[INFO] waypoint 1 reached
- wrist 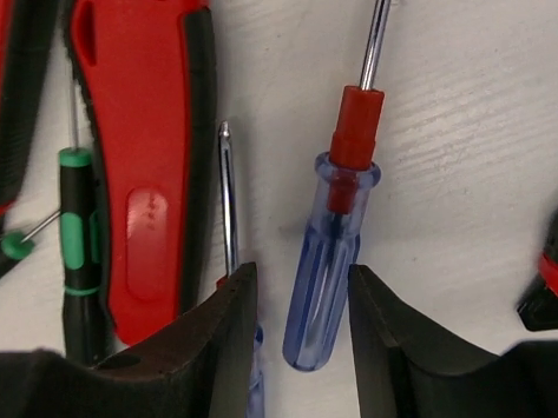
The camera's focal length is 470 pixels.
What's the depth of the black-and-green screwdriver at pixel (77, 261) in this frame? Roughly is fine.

16 centimetres

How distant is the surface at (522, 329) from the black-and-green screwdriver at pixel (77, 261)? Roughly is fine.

16 centimetres

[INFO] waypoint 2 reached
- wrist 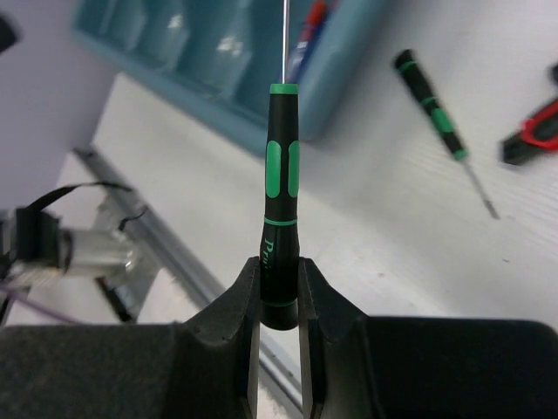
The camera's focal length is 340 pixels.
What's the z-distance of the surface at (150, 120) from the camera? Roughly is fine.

51 centimetres

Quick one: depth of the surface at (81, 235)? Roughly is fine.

44 centimetres

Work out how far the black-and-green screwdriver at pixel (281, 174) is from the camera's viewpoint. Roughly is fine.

13 centimetres

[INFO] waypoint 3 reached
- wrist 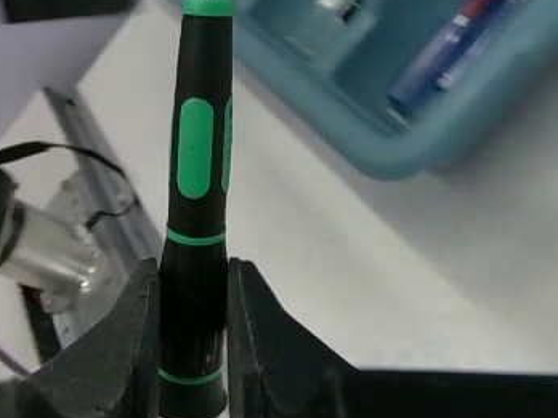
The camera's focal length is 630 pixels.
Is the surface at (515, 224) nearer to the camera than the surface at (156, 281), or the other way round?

the surface at (156, 281)

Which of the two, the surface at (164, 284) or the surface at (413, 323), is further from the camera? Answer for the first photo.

the surface at (164, 284)

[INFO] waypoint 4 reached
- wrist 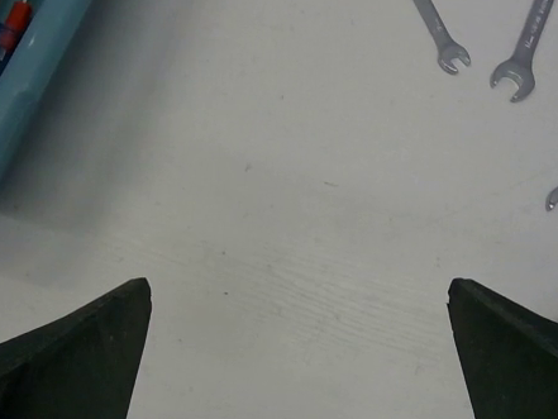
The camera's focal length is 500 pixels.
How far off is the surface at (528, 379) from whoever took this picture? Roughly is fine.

9 centimetres

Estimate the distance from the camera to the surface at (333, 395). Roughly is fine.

33 centimetres

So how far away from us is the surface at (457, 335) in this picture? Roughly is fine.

14 centimetres

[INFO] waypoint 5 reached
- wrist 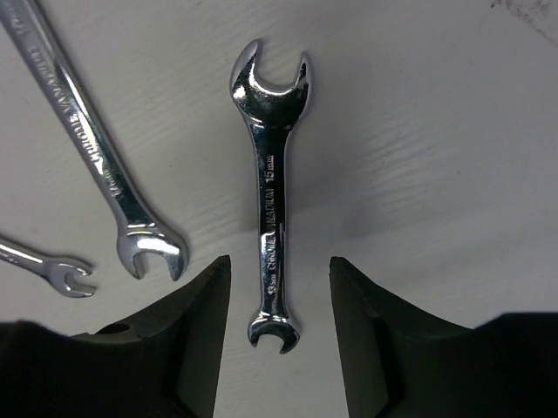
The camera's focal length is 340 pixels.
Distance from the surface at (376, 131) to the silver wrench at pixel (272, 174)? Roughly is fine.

4 centimetres

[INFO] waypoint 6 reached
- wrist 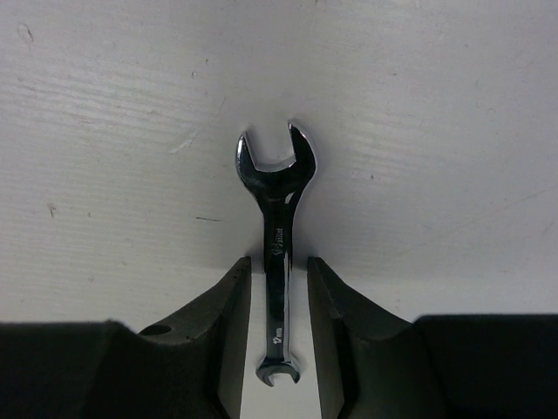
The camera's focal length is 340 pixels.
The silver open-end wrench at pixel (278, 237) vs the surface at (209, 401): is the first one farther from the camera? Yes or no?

yes

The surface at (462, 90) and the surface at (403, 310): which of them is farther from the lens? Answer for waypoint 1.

the surface at (462, 90)

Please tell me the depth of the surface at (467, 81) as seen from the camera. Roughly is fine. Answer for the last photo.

11 centimetres

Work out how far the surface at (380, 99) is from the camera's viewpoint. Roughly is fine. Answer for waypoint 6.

11 centimetres

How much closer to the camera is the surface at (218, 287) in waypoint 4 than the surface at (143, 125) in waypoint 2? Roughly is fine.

18 centimetres

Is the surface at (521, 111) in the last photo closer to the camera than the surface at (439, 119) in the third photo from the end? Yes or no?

yes

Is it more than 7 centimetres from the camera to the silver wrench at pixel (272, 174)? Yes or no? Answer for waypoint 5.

yes

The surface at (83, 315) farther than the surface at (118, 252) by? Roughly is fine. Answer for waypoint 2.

8 centimetres

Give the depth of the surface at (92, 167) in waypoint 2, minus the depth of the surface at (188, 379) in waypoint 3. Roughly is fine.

47 centimetres

